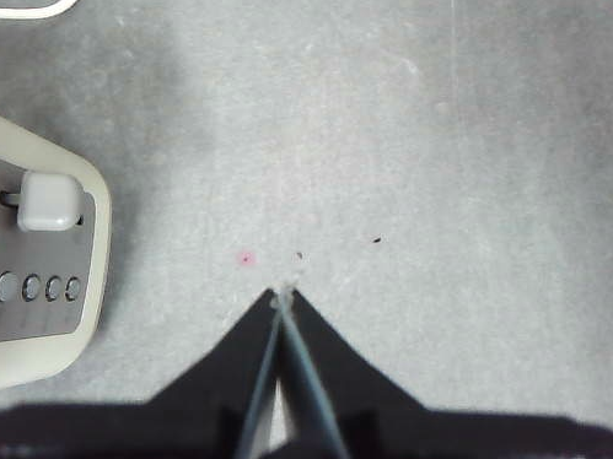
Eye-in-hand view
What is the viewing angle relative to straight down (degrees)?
8

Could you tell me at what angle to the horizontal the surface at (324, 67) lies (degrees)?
0

